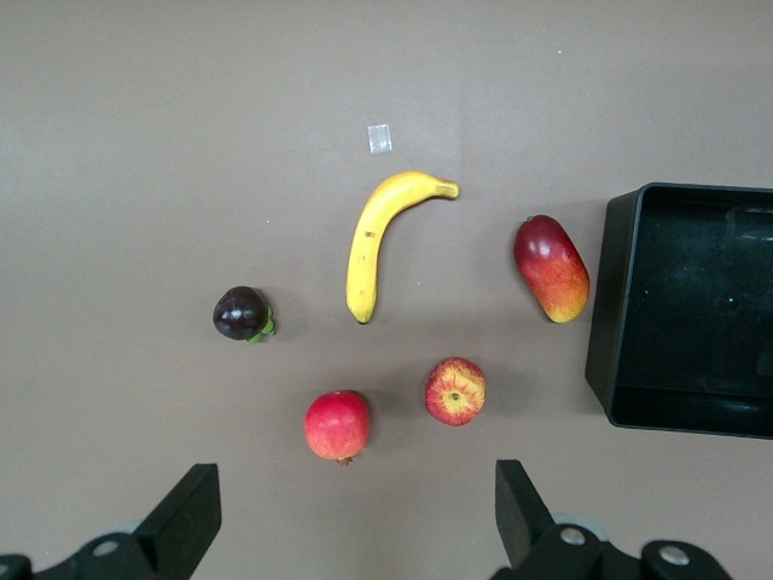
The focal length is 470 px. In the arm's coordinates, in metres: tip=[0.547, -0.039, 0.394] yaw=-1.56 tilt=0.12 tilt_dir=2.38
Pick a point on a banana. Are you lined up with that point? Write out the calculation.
Banana: pixel (408, 187)
Going straight down, the gripper lands at: (410, 288)
Error right in the picture ≈ 0.001 m
Error up in the picture ≈ 0.115 m
Picture right, in the arm's axes = (cos(yaw), sin(yaw)) = (cos(-1.56), sin(-1.56)) = (0.011, -1.000)
Picture up, in the arm's axes = (-sin(yaw), cos(yaw)) = (1.000, 0.011)
Move = error right × picture right + error up × picture up = 0.001 × (0.011, -1.000) + 0.115 × (1.000, 0.011) = (0.115, 0.000) m
Target = tip + move = (0.547, -0.039) + (0.115, 0.000) = (0.662, -0.039) m
Length of the move = √(0.115² + 0.000²) = 0.115 m
Lined up (within 0.02 m)? 0.115 ≥ 0.02, so no
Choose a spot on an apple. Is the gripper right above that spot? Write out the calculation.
Apple: pixel (454, 393)
Going straight down, the gripper lands at: (410, 288)
Error right in the picture ≈ 0.049 m
Error up in the picture ≈ -0.105 m
Picture right, in the arm's axes = (cos(yaw), sin(yaw)) = (cos(-1.56), sin(-1.56)) = (0.011, -1.000)
Picture up, in the arm's axes = (-sin(yaw), cos(yaw)) = (1.000, 0.011)
Move = error right × picture right + error up × picture up = 0.049 × (0.011, -1.000) + (-0.105) × (1.000, 0.011) = (-0.104, -0.050) m
Target = tip + move = (0.547, -0.039) + (-0.104, -0.050) = (0.443, -0.089) m
Length of the move = √((-0.104)² + (-0.050)²) = 0.115 m
Lined up (within 0.02 m)? 0.115 ≥ 0.02, so no
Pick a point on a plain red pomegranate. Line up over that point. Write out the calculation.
Plain red pomegranate: pixel (336, 423)
Going straight down, the gripper lands at: (410, 288)
Error right in the picture ≈ -0.083 m
Error up in the picture ≈ -0.142 m
Picture right, in the arm's axes = (cos(yaw), sin(yaw)) = (cos(-1.56), sin(-1.56)) = (0.011, -1.000)
Picture up, in the arm's axes = (-sin(yaw), cos(yaw)) = (1.000, 0.011)
Move = error right × picture right + error up × picture up = -0.083 × (0.011, -1.000) + (-0.142) × (1.000, 0.011) = (-0.143, 0.081) m
Target = tip + move = (0.547, -0.039) + (-0.143, 0.081) = (0.404, 0.042) m
Length of the move = √((-0.143)² + 0.081²) = 0.164 m
Lined up to begin with (within 0.02 m)? 0.164 ≥ 0.02, so no
